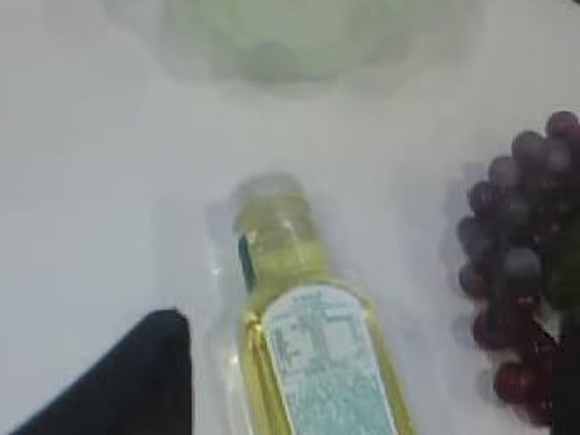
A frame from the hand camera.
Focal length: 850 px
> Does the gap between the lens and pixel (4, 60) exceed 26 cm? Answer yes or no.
Yes
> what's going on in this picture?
a bottle of yellowish liquid lies on a white surface near a bunch of dark grapes and a pale green, wavy-edged dish, with dark gripper parts at the edges.
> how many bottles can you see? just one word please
one
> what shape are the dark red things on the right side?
they're small and round, like little balls.
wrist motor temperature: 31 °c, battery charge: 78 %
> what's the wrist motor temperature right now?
31 °c
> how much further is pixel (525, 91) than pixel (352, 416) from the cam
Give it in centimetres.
19.7 cm
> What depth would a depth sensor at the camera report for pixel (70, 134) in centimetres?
49.5 cm
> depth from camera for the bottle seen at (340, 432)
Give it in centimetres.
34.1 cm
